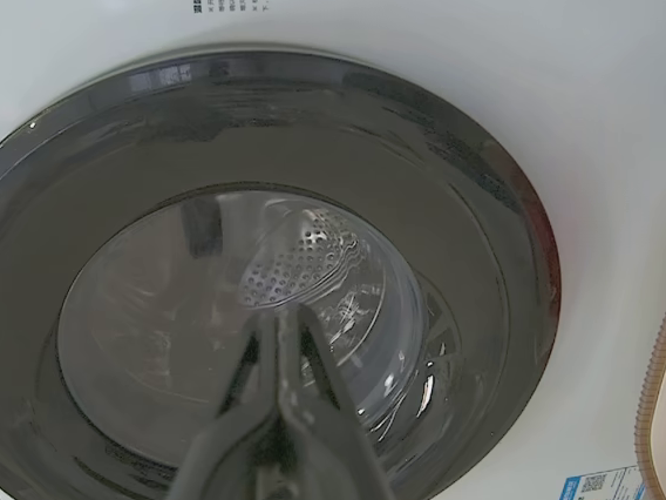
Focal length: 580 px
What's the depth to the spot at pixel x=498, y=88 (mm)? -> approximately 460mm
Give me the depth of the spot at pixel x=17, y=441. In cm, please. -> approximately 47.2cm
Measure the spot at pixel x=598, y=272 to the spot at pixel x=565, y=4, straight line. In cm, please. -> approximately 25.1cm
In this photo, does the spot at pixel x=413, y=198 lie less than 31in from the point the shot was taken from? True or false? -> true
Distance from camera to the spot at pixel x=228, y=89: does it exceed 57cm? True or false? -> false
